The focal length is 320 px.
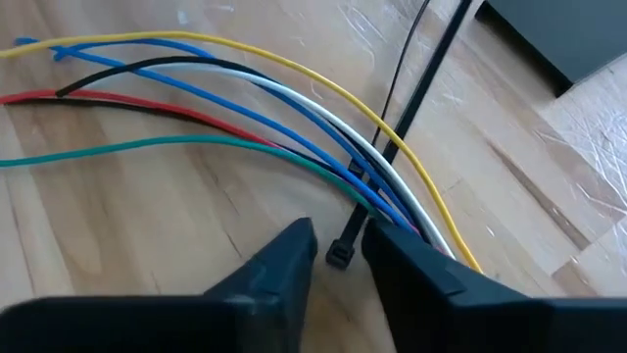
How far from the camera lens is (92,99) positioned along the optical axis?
12.1cm

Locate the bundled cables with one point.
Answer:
(393,212)

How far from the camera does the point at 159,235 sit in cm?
10.3

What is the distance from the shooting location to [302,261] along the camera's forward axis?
7.5cm

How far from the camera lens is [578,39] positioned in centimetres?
12.1

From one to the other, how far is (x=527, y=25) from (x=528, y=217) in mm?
75

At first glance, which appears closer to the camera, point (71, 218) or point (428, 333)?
point (428, 333)

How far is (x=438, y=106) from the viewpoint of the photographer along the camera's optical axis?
11.9 cm

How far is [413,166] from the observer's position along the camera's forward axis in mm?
107

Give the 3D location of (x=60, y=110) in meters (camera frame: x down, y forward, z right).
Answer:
(-0.025, 0.119, -0.096)

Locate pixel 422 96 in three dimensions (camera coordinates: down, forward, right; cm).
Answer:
(-3.0, 11.9, 4.1)

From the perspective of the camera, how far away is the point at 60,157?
111 mm

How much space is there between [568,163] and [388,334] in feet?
0.28

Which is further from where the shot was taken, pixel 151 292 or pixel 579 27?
pixel 579 27

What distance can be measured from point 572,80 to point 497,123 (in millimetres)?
32

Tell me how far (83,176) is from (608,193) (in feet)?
0.59

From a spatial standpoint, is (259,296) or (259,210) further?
(259,210)

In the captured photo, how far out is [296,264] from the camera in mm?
70
